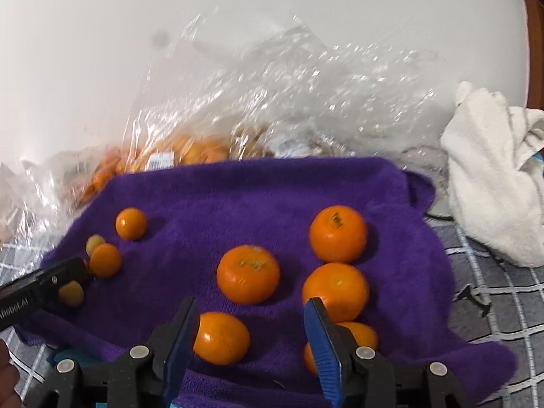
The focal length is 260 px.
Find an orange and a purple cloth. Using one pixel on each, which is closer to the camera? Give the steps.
Orange: at (247, 271), depth ≈ 16.1 cm
Purple cloth: at (203, 211), depth ≈ 26.1 cm
Comparison: 16.1 < 26.1
Answer: orange
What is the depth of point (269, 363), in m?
0.14
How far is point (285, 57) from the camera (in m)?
0.27
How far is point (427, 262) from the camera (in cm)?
12.9
